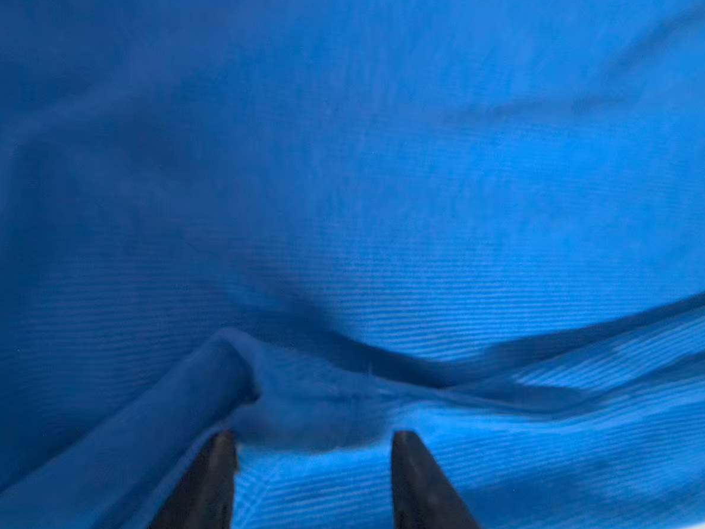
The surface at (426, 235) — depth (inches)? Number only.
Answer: 4.8
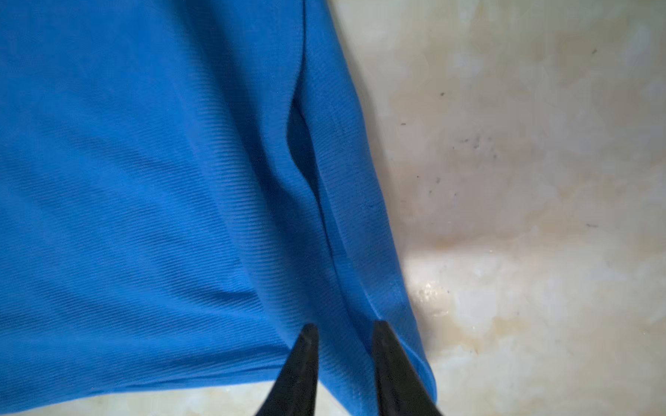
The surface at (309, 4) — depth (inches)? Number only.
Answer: 4.5
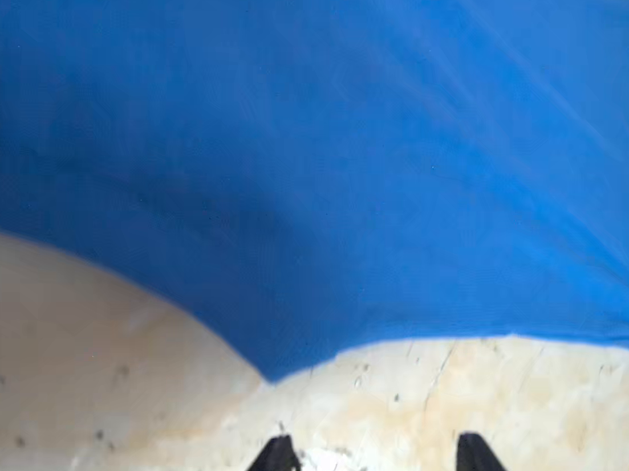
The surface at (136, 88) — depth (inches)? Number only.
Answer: 5.8
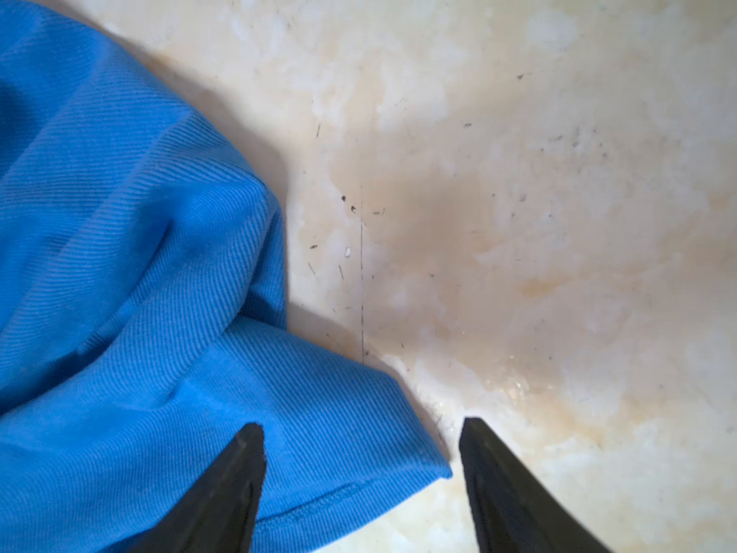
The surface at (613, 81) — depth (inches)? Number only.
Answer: 4.3
